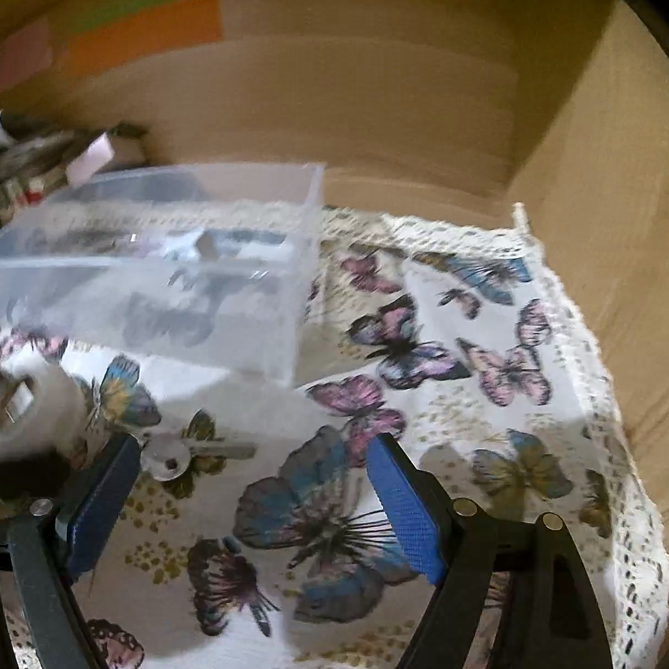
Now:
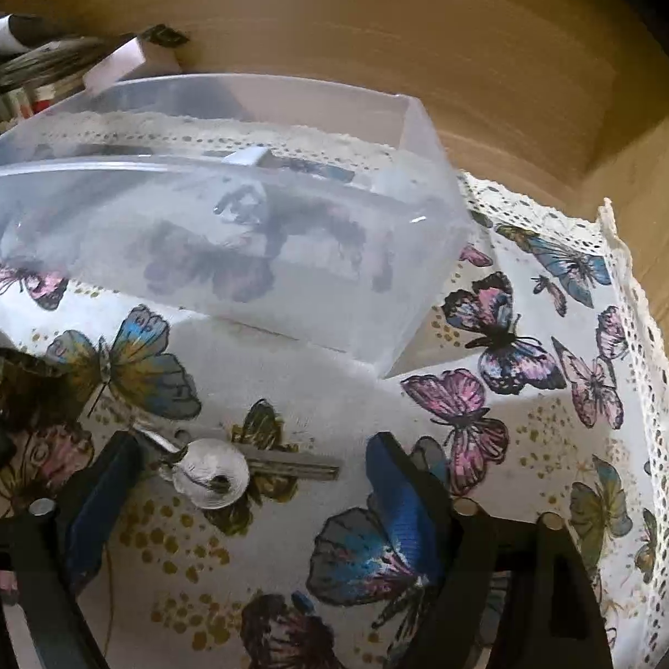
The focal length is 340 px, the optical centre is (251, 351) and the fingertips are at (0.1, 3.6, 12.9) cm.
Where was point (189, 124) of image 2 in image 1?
[154, 208]
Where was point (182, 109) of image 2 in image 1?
[147, 194]
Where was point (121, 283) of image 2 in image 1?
[106, 341]
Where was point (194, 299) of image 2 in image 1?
[157, 347]
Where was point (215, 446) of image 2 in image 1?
[169, 441]
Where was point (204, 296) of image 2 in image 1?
[163, 345]
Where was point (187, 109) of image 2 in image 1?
[151, 194]
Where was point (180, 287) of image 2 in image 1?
[147, 340]
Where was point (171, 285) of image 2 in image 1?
[140, 339]
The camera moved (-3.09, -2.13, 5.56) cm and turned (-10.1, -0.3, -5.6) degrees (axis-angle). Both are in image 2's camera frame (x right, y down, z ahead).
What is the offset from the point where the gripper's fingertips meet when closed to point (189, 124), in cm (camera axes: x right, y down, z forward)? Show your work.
Same point in image 1: (154, 208)
Lens distortion: significant, but it mostly cancels in the depth
Corrected for the turn = (154, 208) rotated by (10.1, 0.3, 5.6) degrees = (165, 121)
Disparity in x = 165 - 189 = -24 px
Pixels from centre = 165 - 251 = -86 px
Depth = (focal length * move right - pixels from centre * move ahead) / disparity = (340 * (-3.09) - (-86) * 5.56) / (-24) = (-1050.6 - (-478.16)) / (-24) = -572.44 / (-24) = 23.9 cm
Right of the camera ≈ -5.3 cm
Down from the camera ≈ -19.4 cm
From the fingertips = (right, down, depth) - fingertips = (-5.3, -19.4, 23.9) - (0.1, 3.6, 12.9) = (-5.4, -23.0, 11.0) cm
Between the fingers? no
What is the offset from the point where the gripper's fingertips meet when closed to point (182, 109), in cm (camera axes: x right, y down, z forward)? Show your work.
Same point in image 1: (147, 194)
Lens distortion: significant, but it mostly cancels in the depth
Corrected for the turn = (147, 194) rotated by (10.1, 0.3, 5.6) degrees = (158, 103)
Disparity in x = 158 - 182 = -24 px
Pixels from centre = 158 - 251 = -93 px
Depth = (focal length * move right - pixels from centre * move ahead) / disparity = (340 * (-3.09) - (-93) * 5.56) / (-24) = (-1050.6 - (-517.08)) / (-24) = -533.52 / (-24) = 22.2 cm
Right of the camera ≈ -5.7 cm
Down from the camera ≈ -19.8 cm
From the fingertips = (right, down, depth) - fingertips = (-5.7, -19.8, 22.2) - (0.1, 3.6, 12.9) = (-5.8, -23.4, 9.3) cm
Between the fingers? no
